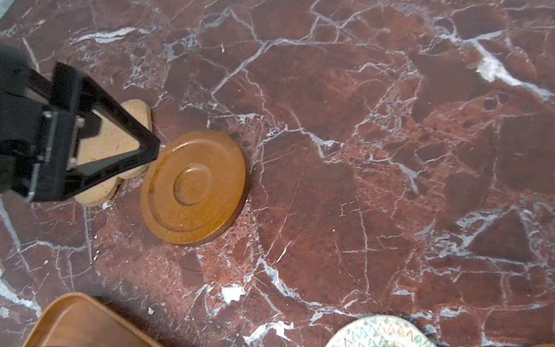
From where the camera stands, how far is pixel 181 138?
1.153ft

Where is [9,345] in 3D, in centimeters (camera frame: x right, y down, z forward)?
(-25.2, 15.5, 33.4)

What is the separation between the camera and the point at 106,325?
30.5 cm

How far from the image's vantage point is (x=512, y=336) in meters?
0.201

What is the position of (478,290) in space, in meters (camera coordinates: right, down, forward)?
(0.147, 0.080, 0.219)

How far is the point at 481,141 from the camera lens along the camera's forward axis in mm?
260

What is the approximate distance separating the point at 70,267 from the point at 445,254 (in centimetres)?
35.1

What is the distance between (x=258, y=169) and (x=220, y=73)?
126mm

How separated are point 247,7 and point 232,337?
340mm

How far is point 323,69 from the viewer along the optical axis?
13.50 inches

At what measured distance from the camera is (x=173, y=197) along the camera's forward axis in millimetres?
330

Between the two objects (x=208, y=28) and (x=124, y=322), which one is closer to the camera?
(x=124, y=322)

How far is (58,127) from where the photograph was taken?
186mm

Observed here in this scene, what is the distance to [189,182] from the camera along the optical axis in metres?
0.335

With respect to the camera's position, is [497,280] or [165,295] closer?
[497,280]

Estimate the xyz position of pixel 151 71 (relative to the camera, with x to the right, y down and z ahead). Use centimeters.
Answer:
(-14.5, -11.0, 42.2)

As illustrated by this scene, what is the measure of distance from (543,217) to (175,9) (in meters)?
0.453

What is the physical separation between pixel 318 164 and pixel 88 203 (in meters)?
0.243

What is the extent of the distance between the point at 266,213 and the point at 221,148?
0.252ft

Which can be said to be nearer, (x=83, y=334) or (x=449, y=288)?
(x=449, y=288)

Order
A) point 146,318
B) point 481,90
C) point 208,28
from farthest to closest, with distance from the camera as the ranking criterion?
point 208,28 → point 146,318 → point 481,90

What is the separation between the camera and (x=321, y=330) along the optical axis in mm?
245

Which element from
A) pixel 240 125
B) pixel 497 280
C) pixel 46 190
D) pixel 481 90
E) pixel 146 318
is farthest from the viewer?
pixel 240 125
